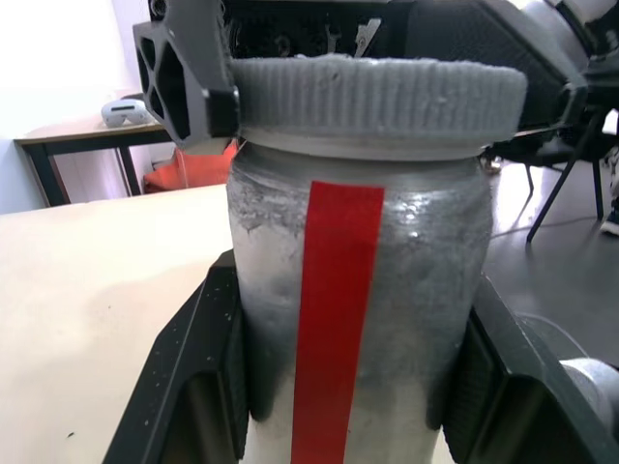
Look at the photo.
* **depth reading for point 23,142:** 92.3cm
* **3D dist point 433,383 to the jar at 352,310:** 2.2cm
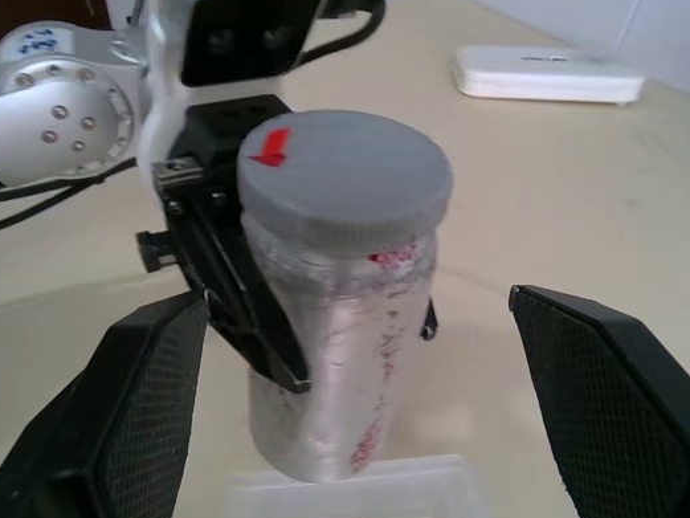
* **depth reading for point 608,451:** 7.2cm
* **3D dist point 608,451 to point 281,215:** 6.8cm
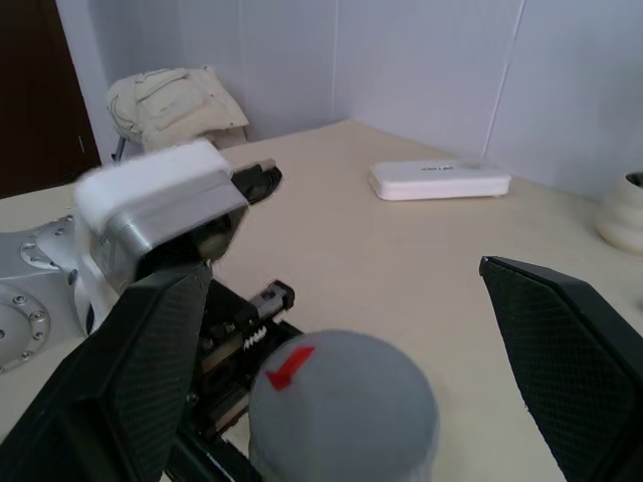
* **depth reading for point 166,119:** 105.6cm
* **3D dist point 160,421 to point 592,403:** 7.4cm
